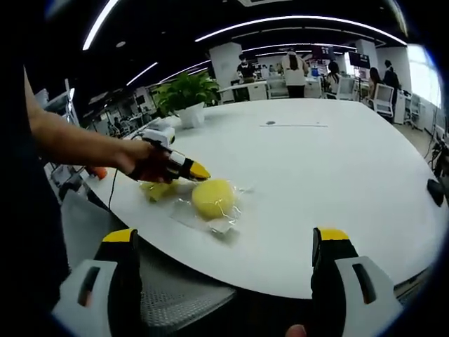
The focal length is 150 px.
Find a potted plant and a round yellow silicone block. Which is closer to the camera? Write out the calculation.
Potted plant: pixel (183, 97), depth ≈ 70.8 cm
Round yellow silicone block: pixel (212, 196), depth ≈ 26.3 cm
Depths: 26.3 < 70.8
Closer to the camera: round yellow silicone block
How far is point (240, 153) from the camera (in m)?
0.450
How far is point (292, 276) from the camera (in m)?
0.143
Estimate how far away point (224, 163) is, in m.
0.425
